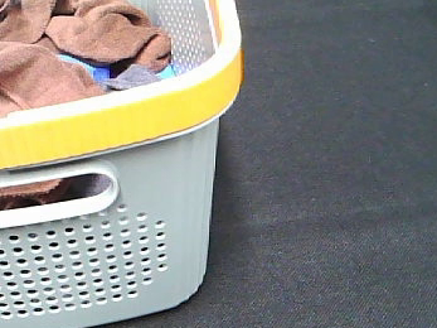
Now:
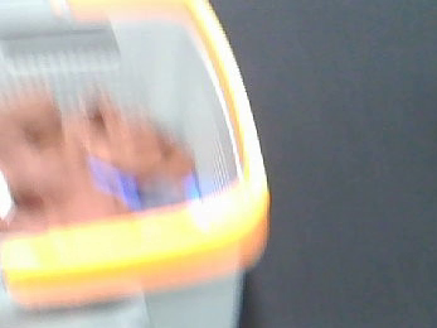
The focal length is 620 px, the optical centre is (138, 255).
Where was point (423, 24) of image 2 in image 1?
out of view
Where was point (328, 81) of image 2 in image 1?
out of view
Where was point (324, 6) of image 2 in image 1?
out of view
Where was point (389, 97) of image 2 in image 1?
out of view
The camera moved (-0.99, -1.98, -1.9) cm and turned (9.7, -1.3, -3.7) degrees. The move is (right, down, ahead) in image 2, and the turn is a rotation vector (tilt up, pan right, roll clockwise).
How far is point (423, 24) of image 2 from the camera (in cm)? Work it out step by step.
Match in image 1: out of view, so can't triangulate
Depth ≈ 99.5 cm
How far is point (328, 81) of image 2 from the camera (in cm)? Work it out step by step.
Match in image 1: out of view, so can't triangulate
Depth ≈ 86.3 cm
